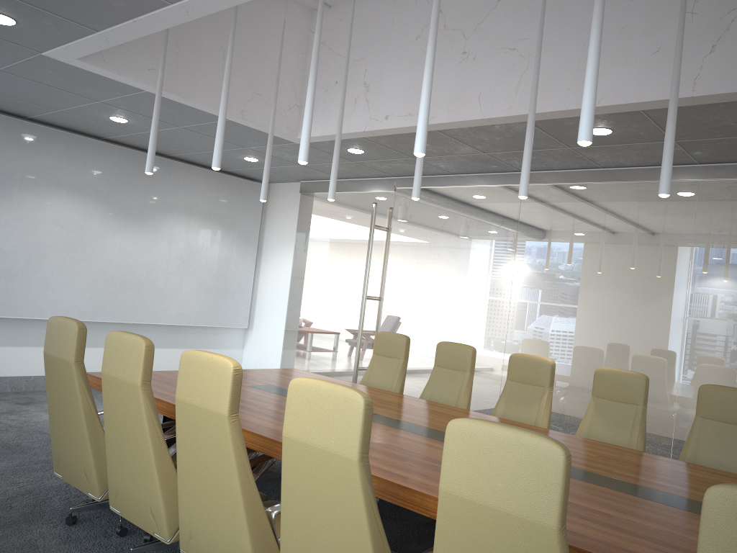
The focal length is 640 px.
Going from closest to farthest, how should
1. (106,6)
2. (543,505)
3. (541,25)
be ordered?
(543,505) → (106,6) → (541,25)

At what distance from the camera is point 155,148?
572 cm

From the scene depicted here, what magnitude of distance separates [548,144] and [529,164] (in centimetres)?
190

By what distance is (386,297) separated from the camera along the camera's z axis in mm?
9125

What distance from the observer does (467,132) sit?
638 centimetres

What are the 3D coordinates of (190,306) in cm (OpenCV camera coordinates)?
(-279, 47, 998)

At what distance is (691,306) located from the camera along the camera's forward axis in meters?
6.54

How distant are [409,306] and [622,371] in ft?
13.0

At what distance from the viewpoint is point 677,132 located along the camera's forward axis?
5598mm

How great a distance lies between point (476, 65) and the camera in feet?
19.4

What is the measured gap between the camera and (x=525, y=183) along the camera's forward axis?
4752 mm

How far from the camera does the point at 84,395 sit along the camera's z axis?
4.02m

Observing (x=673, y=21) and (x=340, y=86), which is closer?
(x=673, y=21)

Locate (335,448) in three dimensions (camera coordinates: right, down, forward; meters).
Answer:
(-0.13, 0.67, 2.50)

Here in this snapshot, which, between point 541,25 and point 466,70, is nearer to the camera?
point 541,25

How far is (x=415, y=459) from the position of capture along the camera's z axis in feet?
11.7

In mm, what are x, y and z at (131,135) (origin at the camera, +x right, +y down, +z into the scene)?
(-3131, -1858, 8427)

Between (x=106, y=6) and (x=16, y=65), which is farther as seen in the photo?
(x=16, y=65)

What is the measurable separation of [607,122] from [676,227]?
1.82m

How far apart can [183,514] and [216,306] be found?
7.19 meters

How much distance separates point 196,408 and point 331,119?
4.66 metres

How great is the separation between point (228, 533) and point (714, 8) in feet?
15.7

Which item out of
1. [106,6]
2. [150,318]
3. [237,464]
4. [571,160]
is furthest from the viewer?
[150,318]
